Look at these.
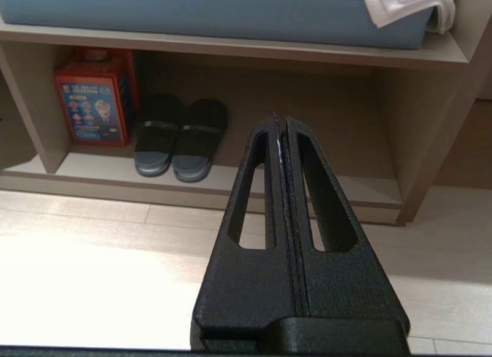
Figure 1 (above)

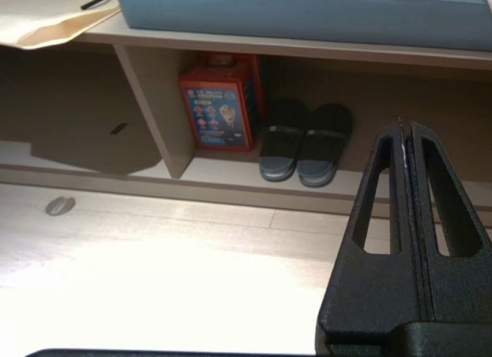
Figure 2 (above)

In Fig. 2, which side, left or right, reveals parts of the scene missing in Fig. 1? Left
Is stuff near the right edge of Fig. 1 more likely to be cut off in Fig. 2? Yes
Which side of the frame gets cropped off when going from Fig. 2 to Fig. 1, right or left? Left
